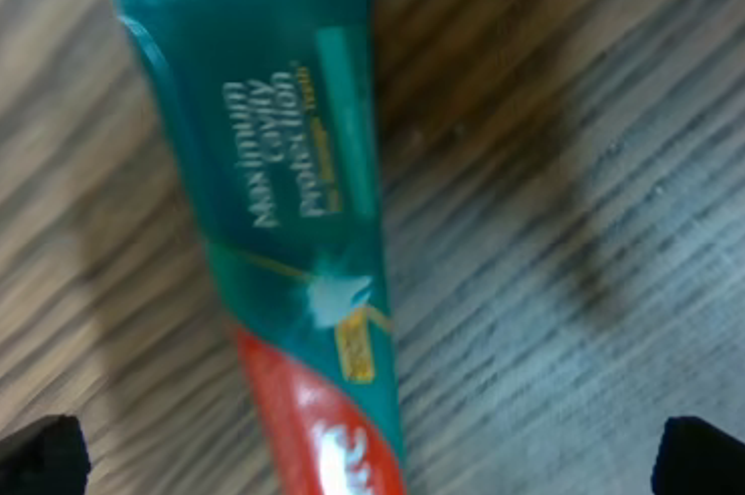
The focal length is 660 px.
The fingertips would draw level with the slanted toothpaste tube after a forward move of 15 millimeters.
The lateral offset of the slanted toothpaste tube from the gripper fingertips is 15 millimeters to the left.
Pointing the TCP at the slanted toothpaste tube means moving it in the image up.
